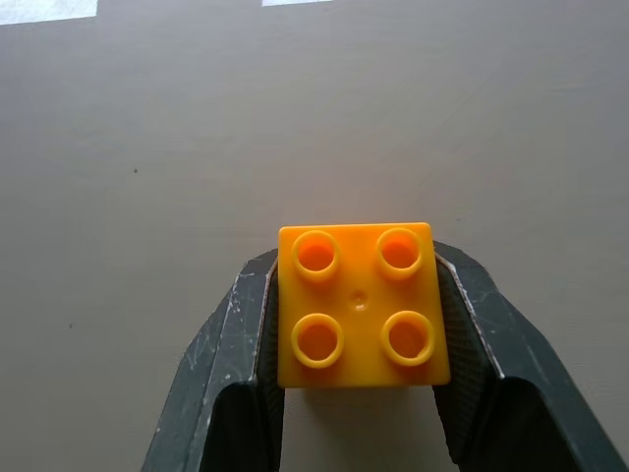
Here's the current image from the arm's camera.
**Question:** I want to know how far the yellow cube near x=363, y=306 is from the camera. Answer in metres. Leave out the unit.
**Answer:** 0.080

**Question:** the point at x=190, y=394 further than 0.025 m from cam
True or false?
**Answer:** True.

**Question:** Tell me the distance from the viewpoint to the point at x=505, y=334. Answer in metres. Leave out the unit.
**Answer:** 0.064

